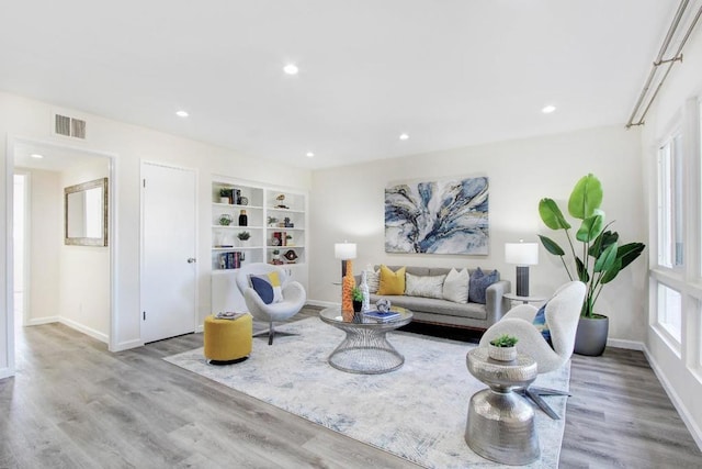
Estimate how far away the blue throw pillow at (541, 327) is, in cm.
278.6
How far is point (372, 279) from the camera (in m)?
5.270
